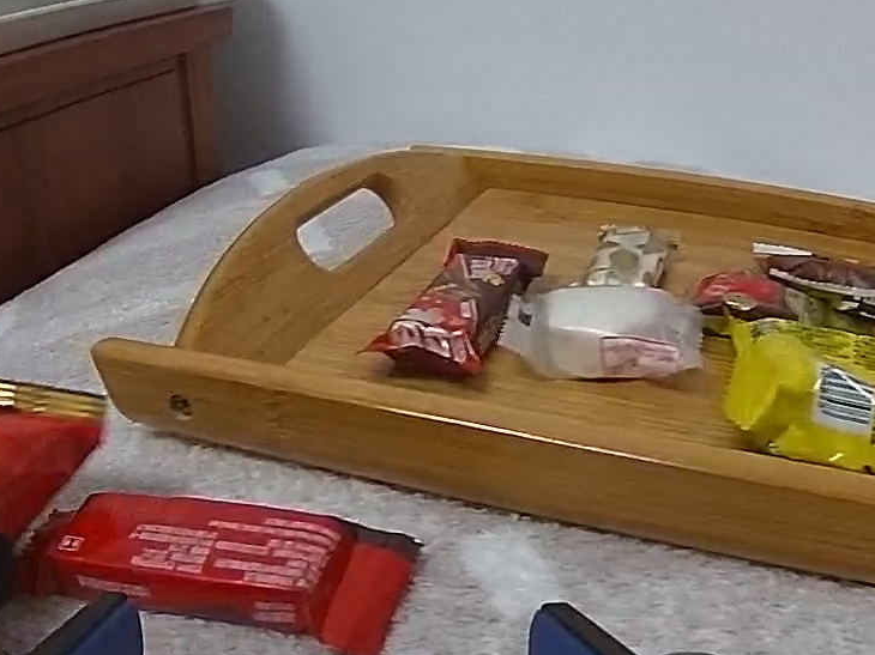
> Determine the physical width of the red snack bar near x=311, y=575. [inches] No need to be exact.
1
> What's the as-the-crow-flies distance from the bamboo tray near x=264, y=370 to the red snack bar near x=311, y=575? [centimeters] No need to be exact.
7
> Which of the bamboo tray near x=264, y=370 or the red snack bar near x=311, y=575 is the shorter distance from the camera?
red snack bar
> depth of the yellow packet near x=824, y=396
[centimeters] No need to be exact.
21
